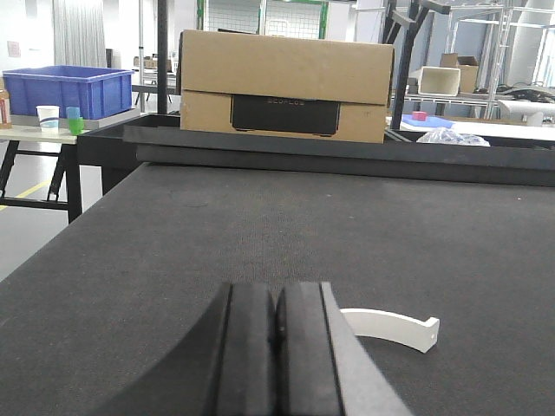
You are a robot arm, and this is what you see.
[INFO] the black table at 261,217 depth (millimetres): 667
[INFO] straight-line distance the cardboard box at 286,85 to the black table at 261,217 (millimetres): 375
[INFO] estimated depth of the cardboard box at 286,85 (millimetres): 924
[INFO] the curved white PVC pipe at 390,328 ↔ the blue bin at 68,91 distance (millimetres): 1377
[INFO] d_depth(the blue bin at 68,91, the curved white PVC pipe at 390,328) (millimetres): 1049
[INFO] the spot at pixel 82,289 distance from viewpoint (millimetres): 442
[INFO] lens-to-spot at pixel 178,282 distance (millimetres): 463
